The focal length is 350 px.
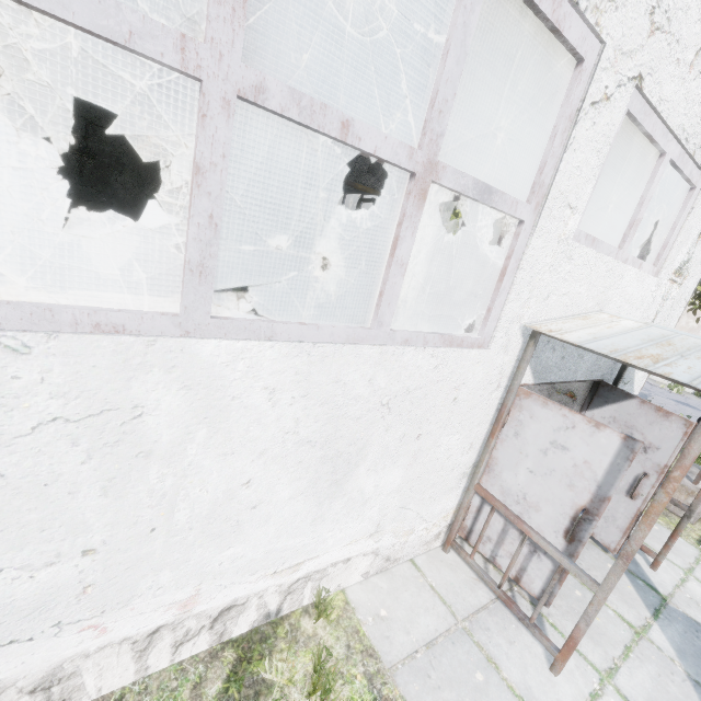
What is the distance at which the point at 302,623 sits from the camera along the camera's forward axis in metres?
3.23

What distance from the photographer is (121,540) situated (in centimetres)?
209

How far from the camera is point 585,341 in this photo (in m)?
3.16

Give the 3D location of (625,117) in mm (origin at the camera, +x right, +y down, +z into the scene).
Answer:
(2608, -2204, 3318)

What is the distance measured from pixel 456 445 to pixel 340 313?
24.3ft

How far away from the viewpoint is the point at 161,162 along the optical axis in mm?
16094

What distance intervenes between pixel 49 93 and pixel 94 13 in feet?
60.3

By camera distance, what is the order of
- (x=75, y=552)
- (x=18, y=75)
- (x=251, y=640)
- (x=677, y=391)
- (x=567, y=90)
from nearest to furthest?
(x=75, y=552) → (x=567, y=90) → (x=251, y=640) → (x=18, y=75) → (x=677, y=391)

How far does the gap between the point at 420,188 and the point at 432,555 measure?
416cm

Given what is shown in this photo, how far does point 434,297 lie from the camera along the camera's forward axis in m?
10.5

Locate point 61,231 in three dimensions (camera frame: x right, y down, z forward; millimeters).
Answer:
(-11547, -4755, 14023)

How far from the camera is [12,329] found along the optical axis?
4.87ft

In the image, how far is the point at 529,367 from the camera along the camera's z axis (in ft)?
13.0

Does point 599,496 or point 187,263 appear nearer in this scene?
point 187,263

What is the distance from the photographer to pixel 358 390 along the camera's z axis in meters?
2.66

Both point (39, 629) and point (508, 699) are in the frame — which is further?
point (508, 699)

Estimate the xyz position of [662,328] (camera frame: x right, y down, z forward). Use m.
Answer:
(3.37, -0.24, 3.79)

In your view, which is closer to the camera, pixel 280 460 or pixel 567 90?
pixel 280 460

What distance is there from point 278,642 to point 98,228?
1708 cm

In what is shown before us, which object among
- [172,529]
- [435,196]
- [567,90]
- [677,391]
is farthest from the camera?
[677,391]

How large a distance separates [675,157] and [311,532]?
5566mm

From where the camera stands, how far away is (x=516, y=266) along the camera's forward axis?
3.18 m

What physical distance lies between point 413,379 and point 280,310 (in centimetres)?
1029
